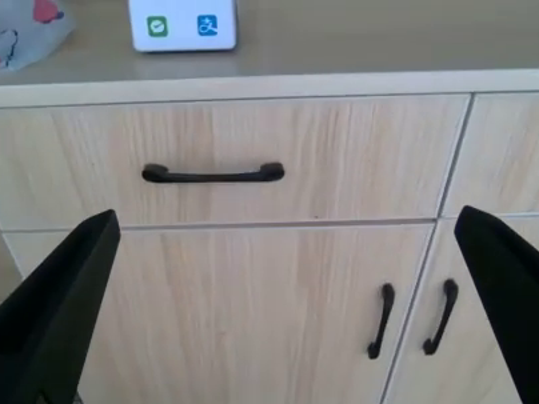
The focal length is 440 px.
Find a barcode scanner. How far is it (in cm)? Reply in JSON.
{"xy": [183, 27], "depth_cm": 38.8}
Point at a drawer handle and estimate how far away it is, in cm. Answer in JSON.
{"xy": [212, 178], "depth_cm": 40.0}
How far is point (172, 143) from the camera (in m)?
0.39
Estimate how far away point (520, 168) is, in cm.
42.6
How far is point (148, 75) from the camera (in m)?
0.36
